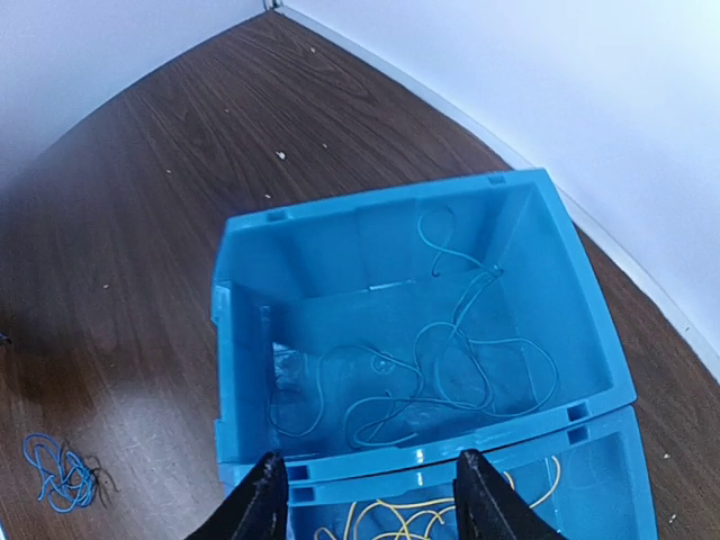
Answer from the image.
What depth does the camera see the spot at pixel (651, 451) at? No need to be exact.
23 cm
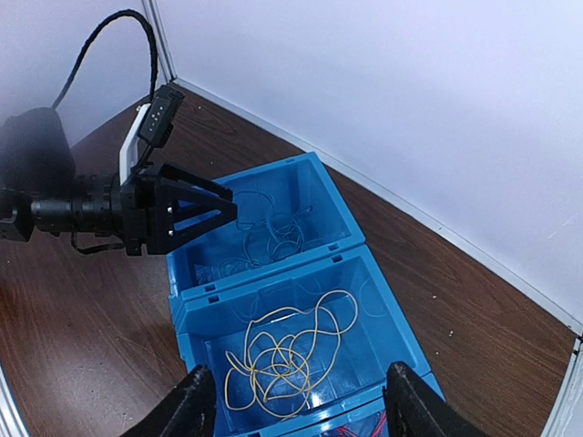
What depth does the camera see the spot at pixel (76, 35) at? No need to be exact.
53 cm
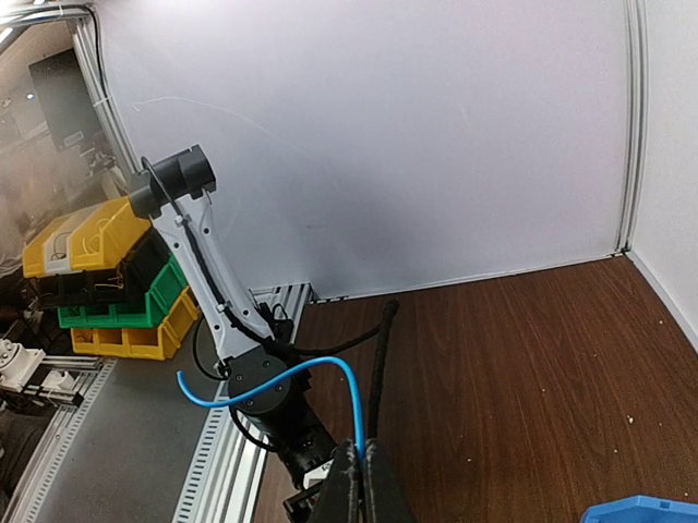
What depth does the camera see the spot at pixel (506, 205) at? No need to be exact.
68 cm
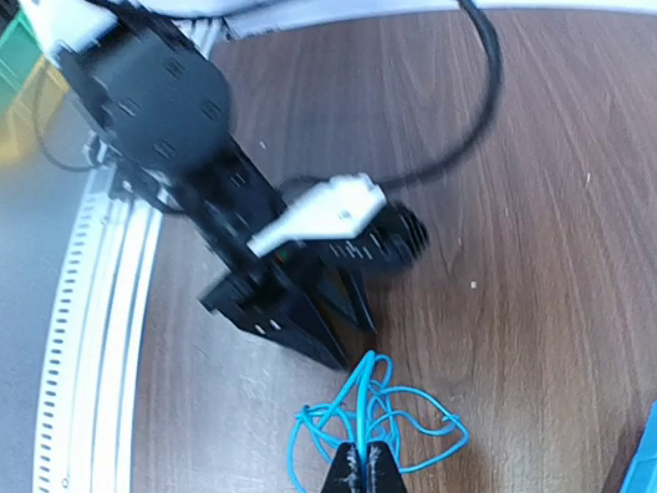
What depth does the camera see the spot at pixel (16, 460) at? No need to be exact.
32 cm
